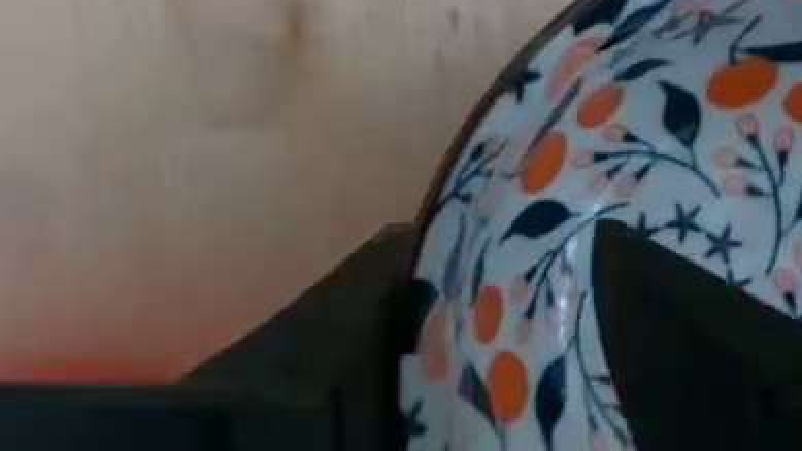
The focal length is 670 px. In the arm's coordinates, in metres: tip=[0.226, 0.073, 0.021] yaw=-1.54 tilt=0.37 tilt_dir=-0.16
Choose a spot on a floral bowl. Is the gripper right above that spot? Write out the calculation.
Floral bowl: pixel (796, 99)
Going straight down, the gripper lands at: (495, 245)
Error right in the picture ≈ 0.050 m
Error up in the picture ≈ 0.024 m
Picture right, in the arm's axes = (cos(yaw), sin(yaw)) = (cos(-1.54), sin(-1.54)) = (0.031, -1.000)
Picture up, in the arm's axes = (-sin(yaw), cos(yaw)) = (1.000, 0.031)
Move = error right × picture right + error up × picture up = 0.050 × (0.031, -1.000) + 0.024 × (1.000, 0.031) = (0.026, -0.049) m
New position = tip + move = (0.226, 0.073) + (0.026, -0.049) = (0.252, 0.024) m
Length of the move = √(0.026² + (-0.049)²) = 0.055 m
Lined up (within 0.02 m)? 0.055 ≥ 0.02, so no
